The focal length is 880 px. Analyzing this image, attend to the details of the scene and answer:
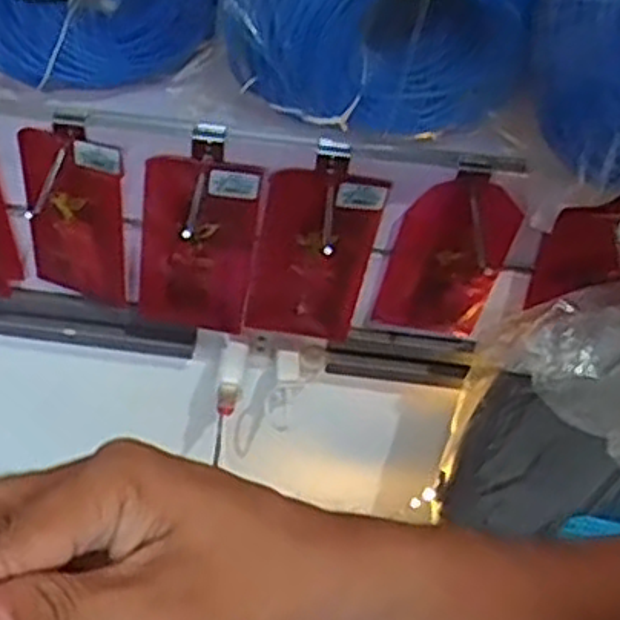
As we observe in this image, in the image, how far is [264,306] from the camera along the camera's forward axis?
71.1 cm

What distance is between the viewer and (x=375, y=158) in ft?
2.079

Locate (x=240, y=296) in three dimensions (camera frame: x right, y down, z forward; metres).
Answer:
(-0.056, -0.010, 0.701)

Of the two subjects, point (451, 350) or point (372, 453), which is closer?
point (451, 350)

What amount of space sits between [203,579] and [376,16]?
0.327m

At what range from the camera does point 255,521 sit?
0.900 feet

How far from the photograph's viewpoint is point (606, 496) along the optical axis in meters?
0.781

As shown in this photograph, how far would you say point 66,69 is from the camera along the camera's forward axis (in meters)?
0.511

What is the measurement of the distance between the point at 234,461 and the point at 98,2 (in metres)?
0.578

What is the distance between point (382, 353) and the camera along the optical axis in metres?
0.789

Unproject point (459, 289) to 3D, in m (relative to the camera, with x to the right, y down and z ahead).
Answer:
(0.119, -0.017, 0.711)

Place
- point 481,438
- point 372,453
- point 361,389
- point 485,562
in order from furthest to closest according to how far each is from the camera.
1. point 372,453
2. point 361,389
3. point 481,438
4. point 485,562

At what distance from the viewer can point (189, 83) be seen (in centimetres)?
51.7

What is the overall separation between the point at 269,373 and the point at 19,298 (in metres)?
0.242

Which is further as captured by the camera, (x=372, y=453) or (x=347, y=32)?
(x=372, y=453)

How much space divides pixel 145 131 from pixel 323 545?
0.426 metres

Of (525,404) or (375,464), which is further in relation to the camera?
(375,464)

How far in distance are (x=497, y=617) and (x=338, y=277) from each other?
1.297 feet

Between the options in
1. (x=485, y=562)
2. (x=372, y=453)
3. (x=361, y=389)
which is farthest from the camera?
(x=372, y=453)

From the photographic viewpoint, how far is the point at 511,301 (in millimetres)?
734

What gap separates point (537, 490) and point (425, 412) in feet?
0.461

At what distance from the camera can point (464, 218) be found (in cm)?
64.0

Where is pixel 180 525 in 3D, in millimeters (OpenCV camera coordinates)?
(-39, 64, 265)
